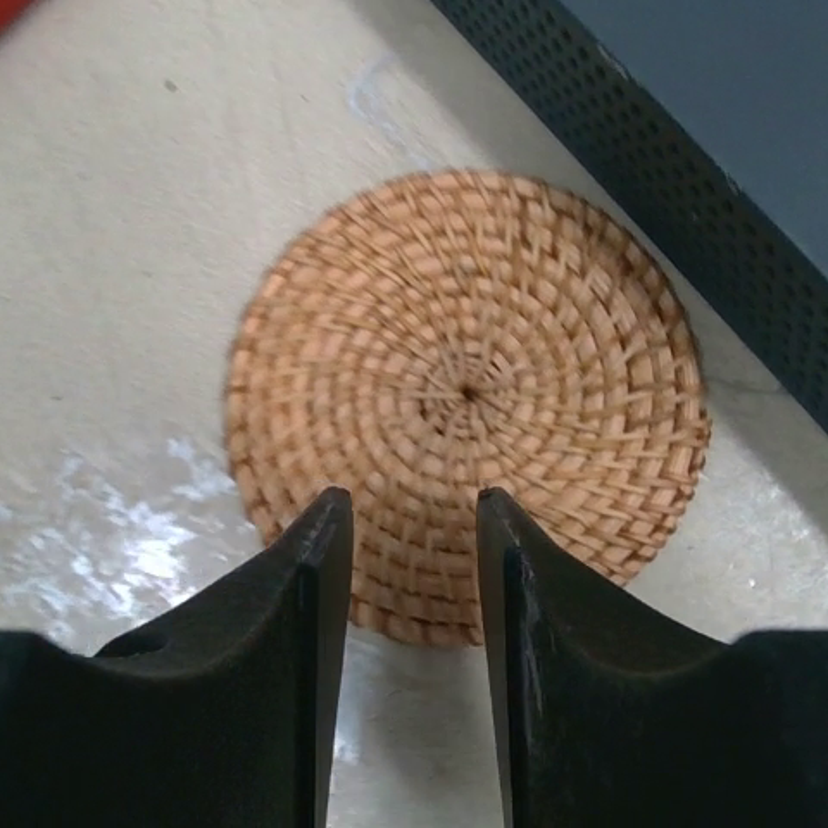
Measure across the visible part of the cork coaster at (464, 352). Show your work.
Physical size ≈ 10.6 cm
Opposite edges: (241, 491), (681, 311)
Size in pixels = √((681 − 241)² + (491 − 311)²) = 475 px
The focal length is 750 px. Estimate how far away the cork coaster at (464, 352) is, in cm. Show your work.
Distance from the camera = focal length × physical size ÷ size in pixels = 750 × 10.6 ÷ 475 = 16.7 cm
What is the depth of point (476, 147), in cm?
17.9
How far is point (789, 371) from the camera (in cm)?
15.7
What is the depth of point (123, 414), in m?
0.18
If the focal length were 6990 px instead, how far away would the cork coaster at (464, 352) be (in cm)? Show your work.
Distance from the camera = focal length × physical size ÷ size in pixels = 6990 × 10.6 ÷ 475 = 156.0 cm
